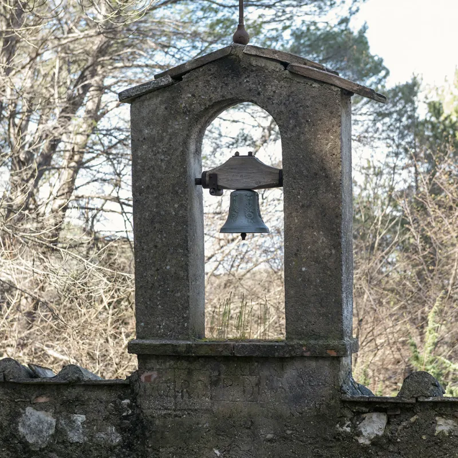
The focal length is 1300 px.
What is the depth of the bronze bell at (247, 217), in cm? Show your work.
Endpoints: (219, 230), (269, 230)
Real size ≈ 28.8 cm
Size in pixels = 269 - 219 = 50 px
Distance = focal length * real size / size in pixels = 1300 * 28.8 / 50 = 748.8 cm
